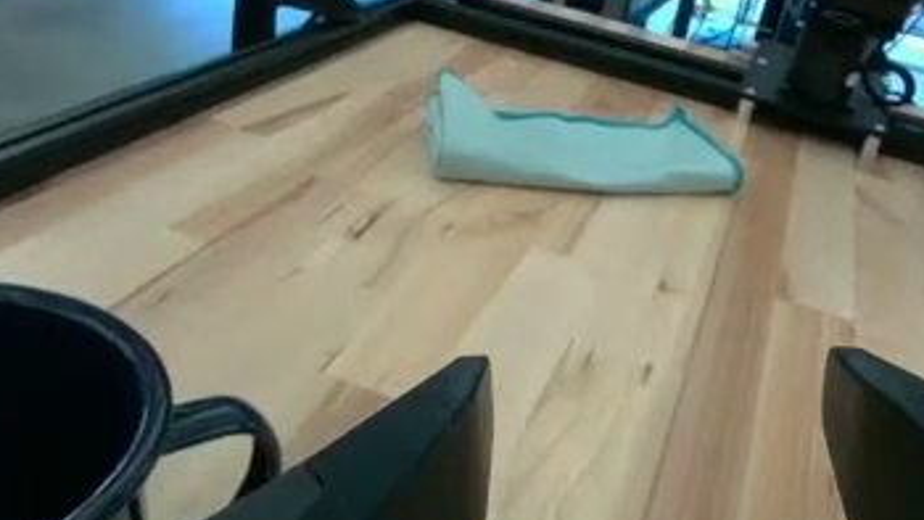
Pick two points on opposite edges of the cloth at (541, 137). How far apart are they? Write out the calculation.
Real span ≈ 20.9 cm
Opposite edges: (428, 123), (740, 162)
Apparent span = √((740 − 428)² + (162 − 123)²) = 314 px
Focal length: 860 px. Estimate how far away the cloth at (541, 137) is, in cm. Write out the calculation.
Depth = focal length × real span ÷ apparent span = 860 × 20.9 ÷ 314 = 57.2 cm
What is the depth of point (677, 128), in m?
0.61
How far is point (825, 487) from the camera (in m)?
0.34
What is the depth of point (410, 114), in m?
0.59
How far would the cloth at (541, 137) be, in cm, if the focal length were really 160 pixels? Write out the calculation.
Depth = focal length × real span ÷ apparent span = 160 × 20.9 ÷ 314 = 10.6 cm
